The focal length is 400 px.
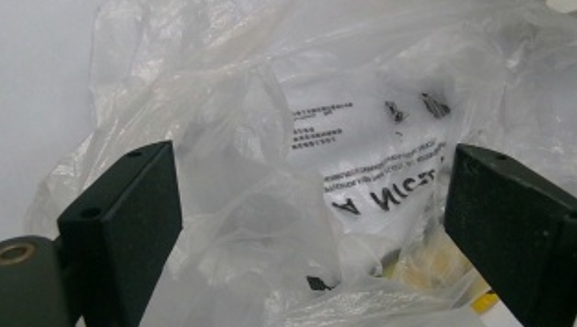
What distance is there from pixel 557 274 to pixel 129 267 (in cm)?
8.2

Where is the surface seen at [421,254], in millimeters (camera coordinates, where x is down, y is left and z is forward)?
(48, -70, 207)

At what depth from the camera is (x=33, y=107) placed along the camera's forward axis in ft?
0.717

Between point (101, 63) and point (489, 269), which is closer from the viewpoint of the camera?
point (489, 269)

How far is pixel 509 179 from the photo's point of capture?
3.34 inches

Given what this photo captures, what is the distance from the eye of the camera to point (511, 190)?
0.276 feet

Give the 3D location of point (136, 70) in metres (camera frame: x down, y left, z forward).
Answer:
(-0.054, 0.088, 0.231)

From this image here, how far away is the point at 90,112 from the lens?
0.224m

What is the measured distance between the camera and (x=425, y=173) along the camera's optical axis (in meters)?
0.228

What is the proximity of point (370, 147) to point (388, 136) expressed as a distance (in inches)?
0.57

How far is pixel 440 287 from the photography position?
198 millimetres

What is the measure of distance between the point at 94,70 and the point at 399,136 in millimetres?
184

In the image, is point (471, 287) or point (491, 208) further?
point (471, 287)

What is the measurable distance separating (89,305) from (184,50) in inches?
7.68

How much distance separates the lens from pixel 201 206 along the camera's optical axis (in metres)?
0.194

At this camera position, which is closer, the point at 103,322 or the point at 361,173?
the point at 103,322

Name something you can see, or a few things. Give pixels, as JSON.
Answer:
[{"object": "clear plastic bag", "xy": [339, 142]}]

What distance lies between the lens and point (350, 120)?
9.43 inches
